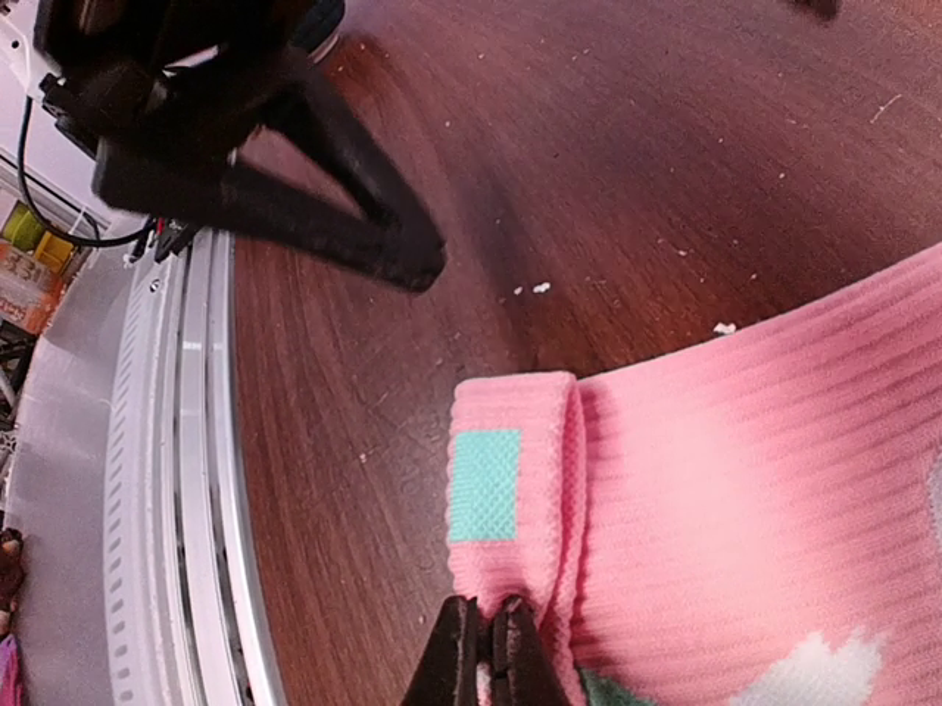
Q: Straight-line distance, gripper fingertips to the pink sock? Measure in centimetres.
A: 4.9
